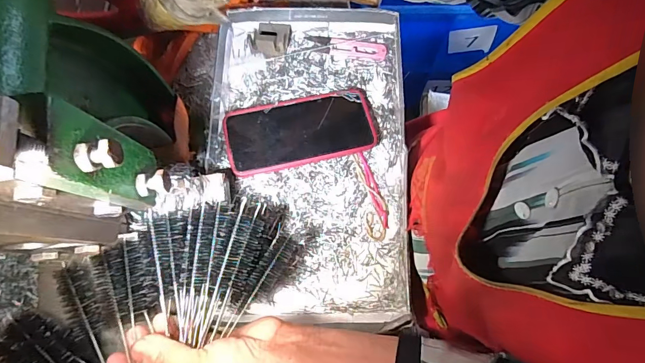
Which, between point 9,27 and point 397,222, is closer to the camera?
point 9,27

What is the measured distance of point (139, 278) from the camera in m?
0.321

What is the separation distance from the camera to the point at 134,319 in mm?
309

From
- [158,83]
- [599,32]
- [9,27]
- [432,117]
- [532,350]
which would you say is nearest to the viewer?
[599,32]

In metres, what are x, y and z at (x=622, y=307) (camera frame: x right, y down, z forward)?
(0.156, 0.065, 0.189)

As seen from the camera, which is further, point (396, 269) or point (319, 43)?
point (319, 43)

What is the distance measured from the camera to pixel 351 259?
0.411m

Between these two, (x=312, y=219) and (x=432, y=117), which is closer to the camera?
(x=312, y=219)

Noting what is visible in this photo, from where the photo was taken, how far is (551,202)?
0.232 m

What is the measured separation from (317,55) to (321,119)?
3.74 inches

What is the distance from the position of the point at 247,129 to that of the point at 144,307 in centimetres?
19.8

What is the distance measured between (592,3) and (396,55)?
0.280 meters

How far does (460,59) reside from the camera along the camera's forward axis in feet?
2.993

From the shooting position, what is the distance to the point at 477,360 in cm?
31.4

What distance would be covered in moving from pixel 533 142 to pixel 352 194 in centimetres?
21.5

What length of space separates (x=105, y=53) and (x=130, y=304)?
0.205 meters

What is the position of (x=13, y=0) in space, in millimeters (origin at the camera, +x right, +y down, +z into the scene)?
(-171, -101, 222)

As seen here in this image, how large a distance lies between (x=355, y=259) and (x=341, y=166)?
0.105 metres

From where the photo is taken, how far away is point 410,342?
338mm

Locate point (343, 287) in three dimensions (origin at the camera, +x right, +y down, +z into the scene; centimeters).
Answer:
(2.2, 11.1, 40.5)

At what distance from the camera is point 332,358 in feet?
0.968

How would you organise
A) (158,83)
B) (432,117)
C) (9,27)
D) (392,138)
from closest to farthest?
1. (9,27)
2. (158,83)
3. (392,138)
4. (432,117)

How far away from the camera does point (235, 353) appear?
28.4 centimetres
